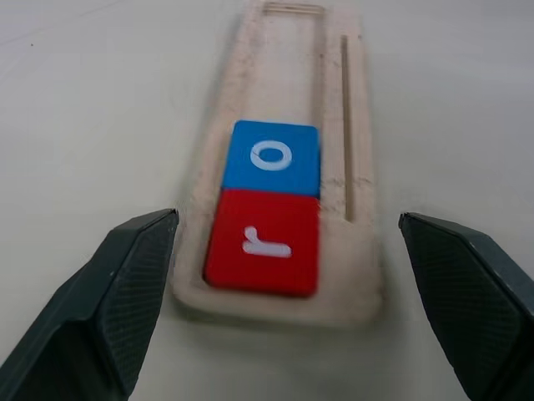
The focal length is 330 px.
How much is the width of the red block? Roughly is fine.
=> 3 cm.
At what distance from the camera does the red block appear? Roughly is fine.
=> 9 cm.
